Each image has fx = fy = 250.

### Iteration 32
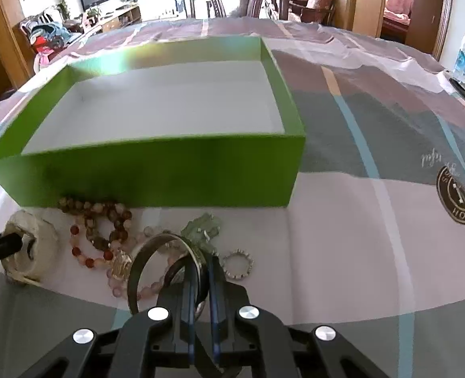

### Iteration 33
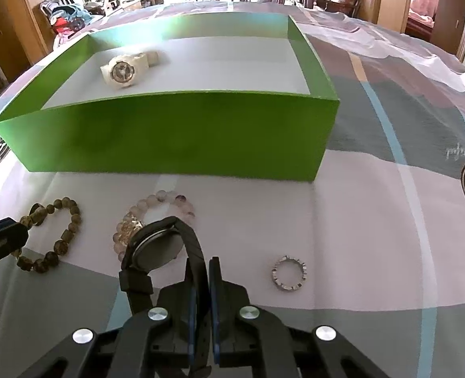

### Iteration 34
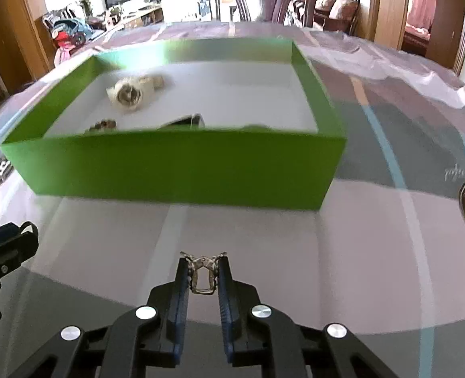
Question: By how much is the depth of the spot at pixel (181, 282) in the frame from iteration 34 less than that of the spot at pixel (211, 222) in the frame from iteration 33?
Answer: 0.071 meters

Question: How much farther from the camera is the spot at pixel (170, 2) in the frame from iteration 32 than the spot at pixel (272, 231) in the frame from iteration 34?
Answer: 3.397 meters

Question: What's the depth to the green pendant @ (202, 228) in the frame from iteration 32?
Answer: 0.178 meters

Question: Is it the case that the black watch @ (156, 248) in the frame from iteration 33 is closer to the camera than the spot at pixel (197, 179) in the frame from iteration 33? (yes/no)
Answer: Yes

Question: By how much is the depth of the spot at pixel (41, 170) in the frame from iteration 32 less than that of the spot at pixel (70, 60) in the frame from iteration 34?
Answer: 0.357 meters

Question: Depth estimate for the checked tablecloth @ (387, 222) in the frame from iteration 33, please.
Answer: 0.161 meters

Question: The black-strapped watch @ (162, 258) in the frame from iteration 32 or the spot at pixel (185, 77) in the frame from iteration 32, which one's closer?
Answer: The black-strapped watch @ (162, 258) in the frame from iteration 32

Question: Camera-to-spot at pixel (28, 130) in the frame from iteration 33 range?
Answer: 0.146 meters

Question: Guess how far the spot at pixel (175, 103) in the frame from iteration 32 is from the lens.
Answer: 0.294 meters

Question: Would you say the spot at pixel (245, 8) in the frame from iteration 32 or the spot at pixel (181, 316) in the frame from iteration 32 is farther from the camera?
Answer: The spot at pixel (245, 8) in the frame from iteration 32

